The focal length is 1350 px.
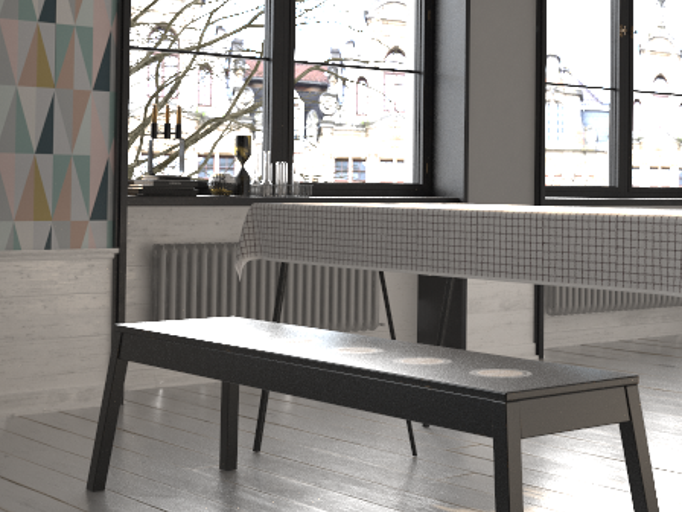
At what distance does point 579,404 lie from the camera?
8.80ft

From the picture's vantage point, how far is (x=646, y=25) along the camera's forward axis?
2123 inches

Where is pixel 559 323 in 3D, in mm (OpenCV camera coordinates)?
(1172, 363, 7201)

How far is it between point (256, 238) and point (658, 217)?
160 cm

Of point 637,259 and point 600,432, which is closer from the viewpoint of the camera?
point 637,259

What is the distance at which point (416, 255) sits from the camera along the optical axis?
3.63 m

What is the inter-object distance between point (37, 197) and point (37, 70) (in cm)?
47

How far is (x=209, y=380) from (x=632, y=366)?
2017 mm

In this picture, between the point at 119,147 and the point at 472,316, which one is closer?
the point at 119,147

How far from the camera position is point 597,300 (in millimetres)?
7266

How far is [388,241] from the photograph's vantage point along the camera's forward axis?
146 inches

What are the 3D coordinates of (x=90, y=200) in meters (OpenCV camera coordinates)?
(-0.94, -0.21, 5.18)

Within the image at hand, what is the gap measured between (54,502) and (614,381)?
1.66 metres

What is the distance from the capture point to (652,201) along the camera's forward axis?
23.6ft

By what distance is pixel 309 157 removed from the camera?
44.0m

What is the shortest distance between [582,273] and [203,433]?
191cm

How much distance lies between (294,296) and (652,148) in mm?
50343

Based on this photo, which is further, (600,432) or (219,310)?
(219,310)

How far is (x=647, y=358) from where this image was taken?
6675 mm

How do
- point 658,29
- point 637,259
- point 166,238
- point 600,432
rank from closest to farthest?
point 637,259
point 600,432
point 166,238
point 658,29

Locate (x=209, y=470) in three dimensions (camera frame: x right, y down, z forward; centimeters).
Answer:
(-38, 63, 408)

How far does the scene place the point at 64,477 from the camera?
3.98 metres

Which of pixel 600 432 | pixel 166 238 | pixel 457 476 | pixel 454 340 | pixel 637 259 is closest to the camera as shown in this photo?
pixel 637 259
